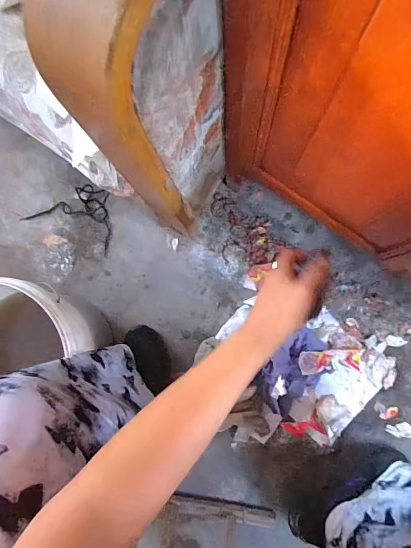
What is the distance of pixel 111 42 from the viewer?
24.8 cm

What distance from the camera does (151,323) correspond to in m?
0.755

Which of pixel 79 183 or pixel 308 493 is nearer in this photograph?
pixel 308 493

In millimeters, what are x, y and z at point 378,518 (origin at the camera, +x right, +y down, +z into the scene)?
(261, 370, 531)

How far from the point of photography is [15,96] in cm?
52.3

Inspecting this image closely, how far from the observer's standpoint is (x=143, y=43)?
0.275 meters

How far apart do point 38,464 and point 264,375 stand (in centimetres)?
46.5

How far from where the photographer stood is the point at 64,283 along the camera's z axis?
30.54 inches

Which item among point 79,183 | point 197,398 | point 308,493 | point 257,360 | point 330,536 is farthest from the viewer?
point 79,183

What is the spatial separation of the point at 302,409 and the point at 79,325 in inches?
17.91

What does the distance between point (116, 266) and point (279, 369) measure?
393mm

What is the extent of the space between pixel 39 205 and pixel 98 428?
0.560 m

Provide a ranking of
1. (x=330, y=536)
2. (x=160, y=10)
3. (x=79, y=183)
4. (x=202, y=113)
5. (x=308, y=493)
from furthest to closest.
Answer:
(x=79, y=183), (x=308, y=493), (x=330, y=536), (x=202, y=113), (x=160, y=10)

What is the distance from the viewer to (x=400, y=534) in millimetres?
462

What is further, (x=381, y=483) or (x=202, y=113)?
(x=381, y=483)

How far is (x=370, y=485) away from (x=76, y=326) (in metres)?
0.569

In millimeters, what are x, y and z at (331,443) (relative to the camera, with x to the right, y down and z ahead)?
(249, 337, 705)

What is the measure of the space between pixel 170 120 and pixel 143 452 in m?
0.309

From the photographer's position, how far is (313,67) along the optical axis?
1.034 ft

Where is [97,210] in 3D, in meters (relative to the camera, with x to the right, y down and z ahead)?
(-0.230, -0.133, 0.793)

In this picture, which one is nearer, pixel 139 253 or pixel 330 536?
pixel 330 536

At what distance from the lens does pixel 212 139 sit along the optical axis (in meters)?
0.527

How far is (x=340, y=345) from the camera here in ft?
2.336
